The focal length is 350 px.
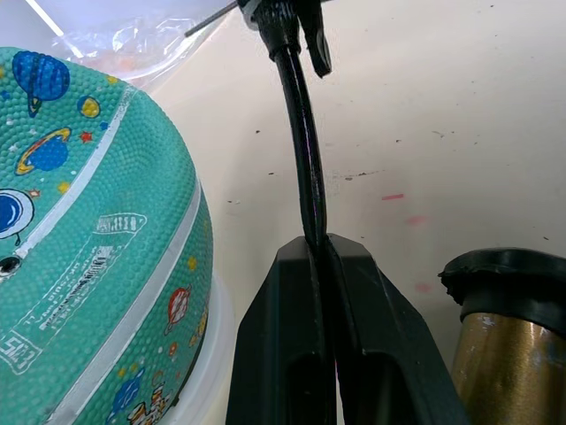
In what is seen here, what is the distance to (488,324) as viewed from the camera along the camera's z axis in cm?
9.9

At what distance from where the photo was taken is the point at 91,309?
9.5 cm

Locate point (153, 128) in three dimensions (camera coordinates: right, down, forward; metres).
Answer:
(-0.050, -0.033, 0.137)

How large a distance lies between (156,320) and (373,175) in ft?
0.47

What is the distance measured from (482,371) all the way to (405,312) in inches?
2.07

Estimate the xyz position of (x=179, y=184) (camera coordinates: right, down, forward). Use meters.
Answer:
(-0.035, -0.010, 0.120)

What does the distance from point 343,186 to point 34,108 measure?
0.15m

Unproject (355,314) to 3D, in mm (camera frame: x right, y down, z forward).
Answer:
(13, 18, 63)

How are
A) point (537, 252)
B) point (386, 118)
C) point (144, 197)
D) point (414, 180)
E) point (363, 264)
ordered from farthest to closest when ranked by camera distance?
point (386, 118) → point (414, 180) → point (144, 197) → point (537, 252) → point (363, 264)

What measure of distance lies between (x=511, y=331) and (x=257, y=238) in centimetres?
13.7

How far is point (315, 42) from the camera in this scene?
0.10 meters

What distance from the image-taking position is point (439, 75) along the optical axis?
0.24 meters

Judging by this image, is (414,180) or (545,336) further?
(414,180)

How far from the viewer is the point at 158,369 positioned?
0.10 m

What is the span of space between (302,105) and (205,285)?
0.07m

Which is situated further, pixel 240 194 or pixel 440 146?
pixel 240 194

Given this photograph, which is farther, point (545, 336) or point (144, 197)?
point (144, 197)

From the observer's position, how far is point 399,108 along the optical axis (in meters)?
0.23

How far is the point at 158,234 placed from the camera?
0.346 feet

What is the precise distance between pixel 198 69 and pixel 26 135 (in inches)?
14.16

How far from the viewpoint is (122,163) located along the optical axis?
0.14 metres

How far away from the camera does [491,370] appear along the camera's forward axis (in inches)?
3.75

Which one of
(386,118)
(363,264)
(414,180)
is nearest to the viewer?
(363,264)
